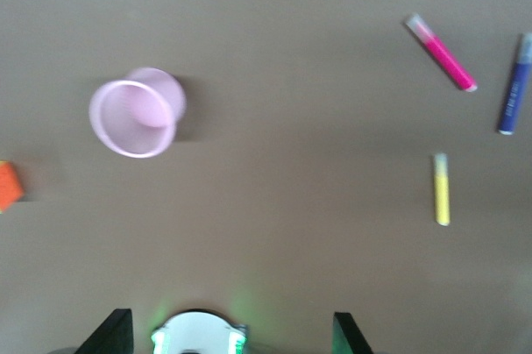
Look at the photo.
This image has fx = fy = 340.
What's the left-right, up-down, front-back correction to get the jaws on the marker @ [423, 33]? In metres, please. right by 0.222, up by 0.252, forward by 0.279
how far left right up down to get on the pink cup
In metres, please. left by 0.153, up by 0.164
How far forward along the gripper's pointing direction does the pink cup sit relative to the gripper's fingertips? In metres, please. 0.317
